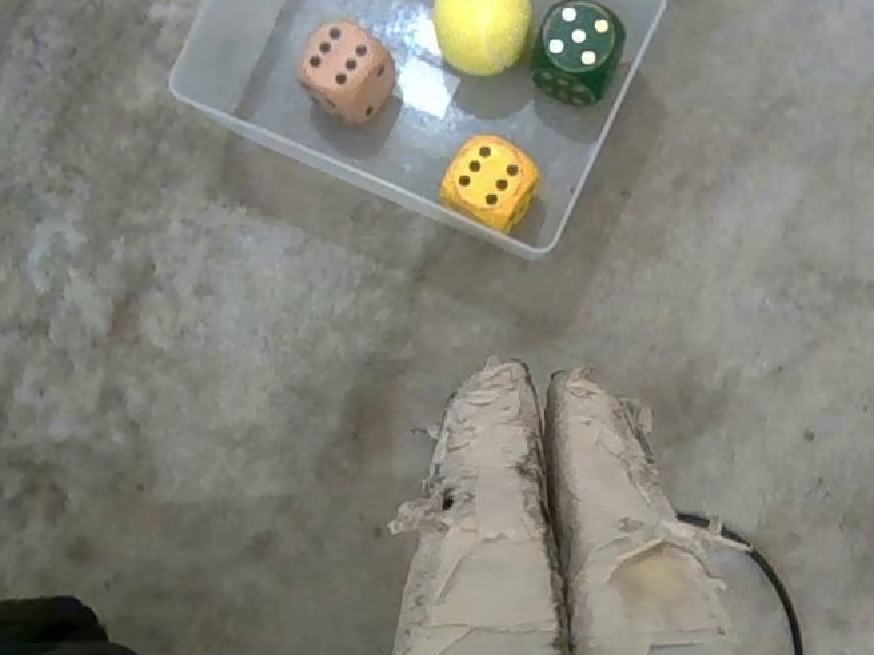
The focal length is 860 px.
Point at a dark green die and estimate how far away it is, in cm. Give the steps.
Position in the image: (577, 46)
Endpoints: (536, 37), (616, 64)
Apparent span = sqrt((616 - 536)^2 + (64 - 37)^2) = 84 px
Real span ≈ 5.3 cm
Depth = focal length * real span / apparent span = 860 * 5.3 / 84 = 54.3 cm
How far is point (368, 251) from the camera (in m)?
0.60
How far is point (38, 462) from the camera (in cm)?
62.3
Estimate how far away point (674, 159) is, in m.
0.59
